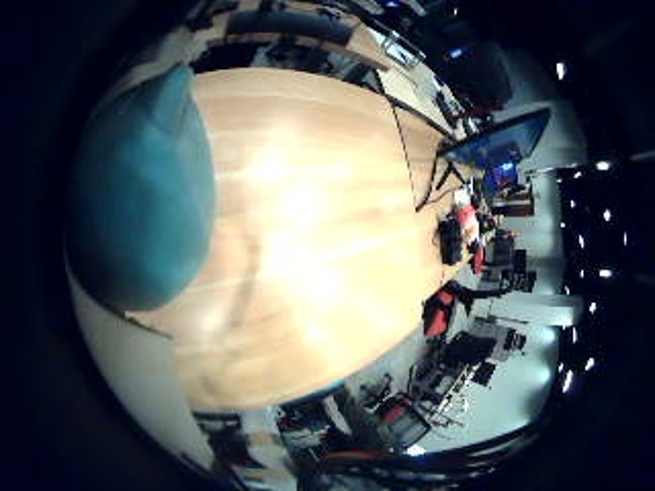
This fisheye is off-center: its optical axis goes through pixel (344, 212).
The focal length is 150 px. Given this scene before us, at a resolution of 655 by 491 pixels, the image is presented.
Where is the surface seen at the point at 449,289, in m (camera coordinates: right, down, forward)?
(0.796, 0.467, 0.912)

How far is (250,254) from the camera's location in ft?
0.707

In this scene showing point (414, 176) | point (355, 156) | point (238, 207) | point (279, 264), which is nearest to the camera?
point (238, 207)

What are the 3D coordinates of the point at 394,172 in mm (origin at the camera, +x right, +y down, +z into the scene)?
(142, -136, 375)

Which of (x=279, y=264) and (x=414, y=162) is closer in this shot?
(x=279, y=264)

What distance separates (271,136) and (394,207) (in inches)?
12.25

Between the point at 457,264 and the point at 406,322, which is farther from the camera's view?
the point at 457,264

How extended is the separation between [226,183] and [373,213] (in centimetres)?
28.8

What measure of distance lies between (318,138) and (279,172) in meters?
0.109

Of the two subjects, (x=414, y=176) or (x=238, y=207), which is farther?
(x=414, y=176)

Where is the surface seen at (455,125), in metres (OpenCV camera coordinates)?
(0.778, -0.669, 0.751)

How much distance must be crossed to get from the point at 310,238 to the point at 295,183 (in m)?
0.099

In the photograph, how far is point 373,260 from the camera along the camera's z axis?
12.99 inches

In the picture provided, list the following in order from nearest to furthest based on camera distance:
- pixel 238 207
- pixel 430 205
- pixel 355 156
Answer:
pixel 238 207 < pixel 355 156 < pixel 430 205

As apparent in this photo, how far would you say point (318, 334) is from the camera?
0.856 feet

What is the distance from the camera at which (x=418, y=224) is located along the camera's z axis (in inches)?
19.28

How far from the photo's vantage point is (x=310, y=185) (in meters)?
0.267

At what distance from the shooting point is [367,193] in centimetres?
32.8

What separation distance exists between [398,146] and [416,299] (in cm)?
45.9

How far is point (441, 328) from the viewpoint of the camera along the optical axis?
0.989 meters

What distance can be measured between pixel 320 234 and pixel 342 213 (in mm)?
61

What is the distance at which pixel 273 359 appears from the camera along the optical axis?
0.214 m

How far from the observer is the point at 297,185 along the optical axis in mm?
256
